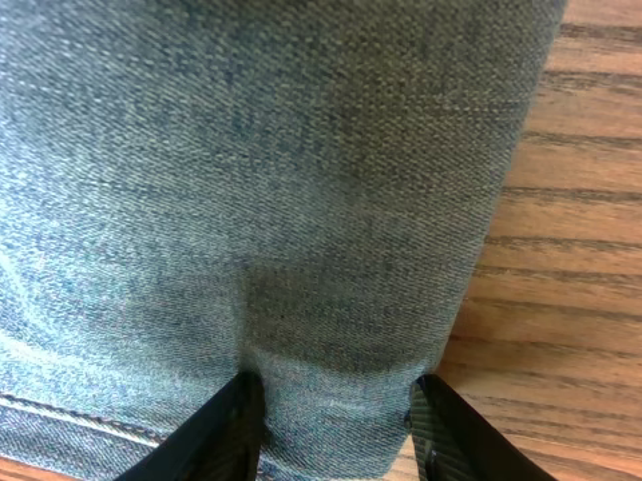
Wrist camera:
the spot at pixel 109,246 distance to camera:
0.085 m
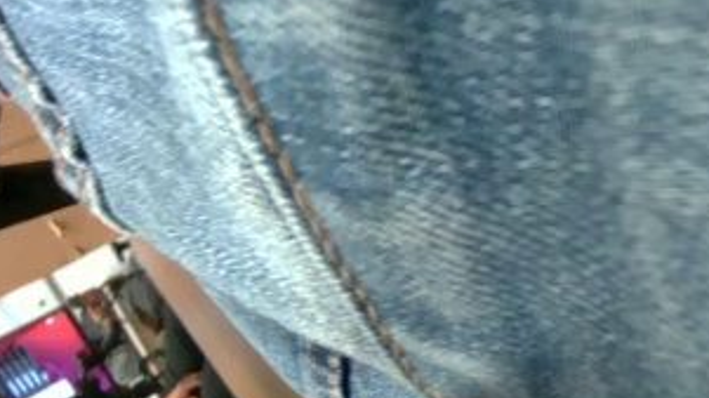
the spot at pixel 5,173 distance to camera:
0.258 m
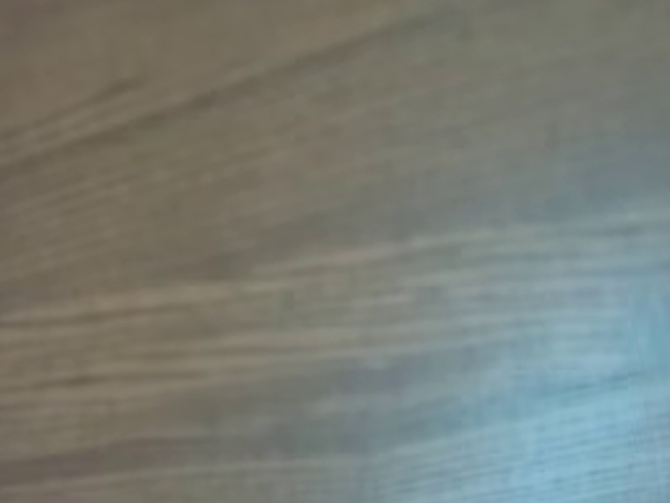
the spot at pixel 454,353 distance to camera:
0.352 m
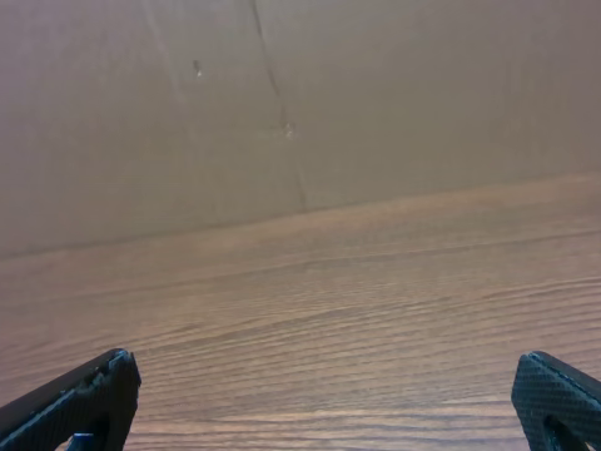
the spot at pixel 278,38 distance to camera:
0.535 m
